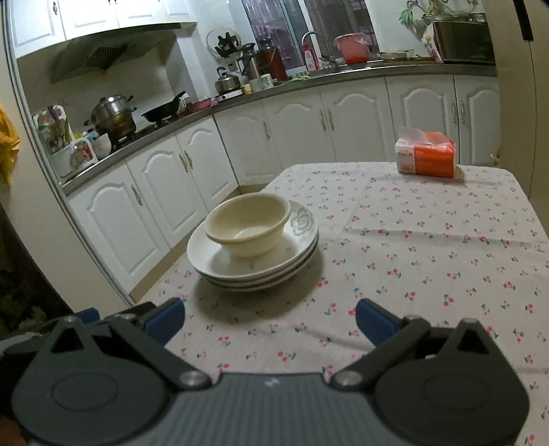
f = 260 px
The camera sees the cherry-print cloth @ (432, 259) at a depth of 261 millimeters.
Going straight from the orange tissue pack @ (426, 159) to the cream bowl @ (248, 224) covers 334 millimeters.
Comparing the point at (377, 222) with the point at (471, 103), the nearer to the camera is the point at (377, 222).
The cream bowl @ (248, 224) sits 363 millimeters from the camera.
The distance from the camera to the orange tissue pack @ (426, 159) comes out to 412 millimeters.
